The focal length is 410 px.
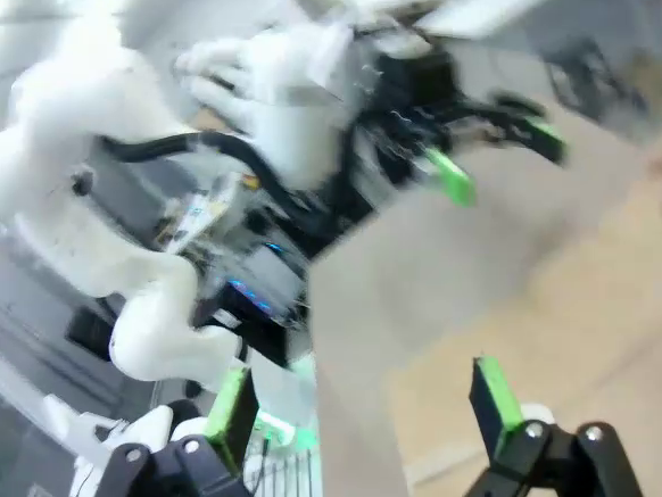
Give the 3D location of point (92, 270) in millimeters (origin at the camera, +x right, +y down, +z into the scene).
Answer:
(-376, 33, 575)

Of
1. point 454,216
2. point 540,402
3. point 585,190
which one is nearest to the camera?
point 540,402

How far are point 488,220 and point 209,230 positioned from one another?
1752 millimetres

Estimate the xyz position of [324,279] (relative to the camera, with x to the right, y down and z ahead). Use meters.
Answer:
(-0.012, 0.058, 0.775)

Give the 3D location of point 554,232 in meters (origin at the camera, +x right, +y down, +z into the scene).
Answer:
(0.283, -0.021, 0.469)

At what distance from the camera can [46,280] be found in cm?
280.2

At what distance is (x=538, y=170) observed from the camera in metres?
0.56

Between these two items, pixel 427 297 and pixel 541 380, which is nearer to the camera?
pixel 541 380

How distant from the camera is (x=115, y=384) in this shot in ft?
9.71

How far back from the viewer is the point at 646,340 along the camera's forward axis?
0.22 meters

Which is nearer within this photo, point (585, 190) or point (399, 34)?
point (399, 34)

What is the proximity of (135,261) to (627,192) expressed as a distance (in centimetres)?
72.9

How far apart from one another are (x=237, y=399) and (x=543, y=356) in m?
0.24

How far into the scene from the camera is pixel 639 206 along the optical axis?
0.935 ft

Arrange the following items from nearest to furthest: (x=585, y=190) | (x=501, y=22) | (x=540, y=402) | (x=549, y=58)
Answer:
(x=540, y=402), (x=585, y=190), (x=501, y=22), (x=549, y=58)

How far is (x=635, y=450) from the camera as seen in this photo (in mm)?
178

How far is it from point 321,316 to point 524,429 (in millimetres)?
614

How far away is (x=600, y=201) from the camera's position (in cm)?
44.2

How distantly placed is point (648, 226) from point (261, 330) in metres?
1.91

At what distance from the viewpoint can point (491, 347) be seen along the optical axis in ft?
1.03

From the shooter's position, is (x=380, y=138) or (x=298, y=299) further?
(x=298, y=299)

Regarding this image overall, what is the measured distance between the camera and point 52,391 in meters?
2.48

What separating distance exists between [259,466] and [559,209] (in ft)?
2.19
